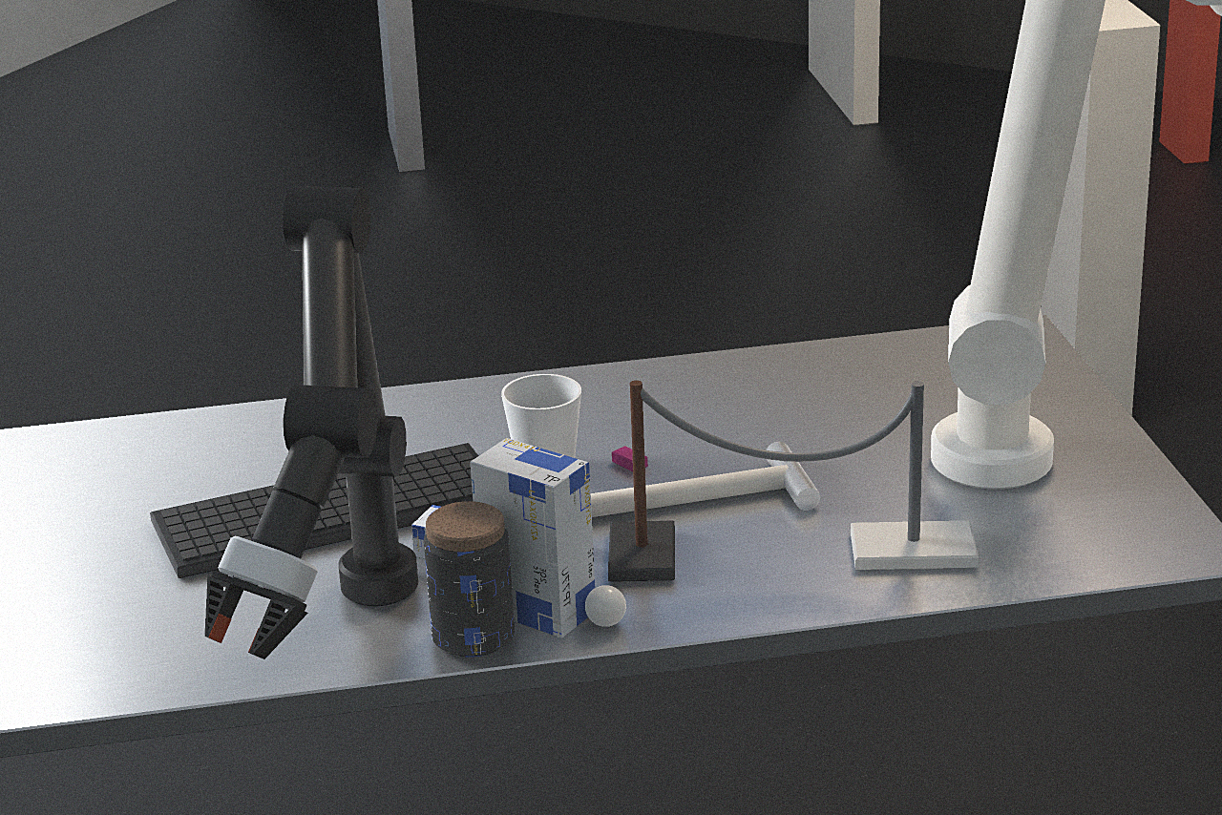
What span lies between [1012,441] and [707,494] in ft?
1.081

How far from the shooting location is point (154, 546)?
2.402 m

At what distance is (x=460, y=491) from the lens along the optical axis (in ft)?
8.051

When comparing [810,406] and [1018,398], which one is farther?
[810,406]

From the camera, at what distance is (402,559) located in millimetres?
2290

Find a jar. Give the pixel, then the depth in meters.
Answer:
[469,578], 2.145 meters

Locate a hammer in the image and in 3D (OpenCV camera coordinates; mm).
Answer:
(717, 488), at (112, 85, 2432)

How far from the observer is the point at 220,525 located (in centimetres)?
240.2

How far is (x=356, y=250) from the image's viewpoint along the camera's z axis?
6.777 feet

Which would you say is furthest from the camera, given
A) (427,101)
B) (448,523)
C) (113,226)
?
(427,101)

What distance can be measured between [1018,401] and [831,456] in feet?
0.860

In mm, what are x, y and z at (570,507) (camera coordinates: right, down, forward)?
(-38, 94, 2171)

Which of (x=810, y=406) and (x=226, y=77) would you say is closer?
(x=810, y=406)

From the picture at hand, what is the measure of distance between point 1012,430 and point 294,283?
2353mm

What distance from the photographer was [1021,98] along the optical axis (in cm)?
228.3

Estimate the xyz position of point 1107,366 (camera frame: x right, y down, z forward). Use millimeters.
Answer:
(818, -67, 3794)

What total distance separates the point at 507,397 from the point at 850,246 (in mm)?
2213

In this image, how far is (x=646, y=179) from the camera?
4.965 metres

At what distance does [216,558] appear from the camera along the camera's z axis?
234.8 centimetres
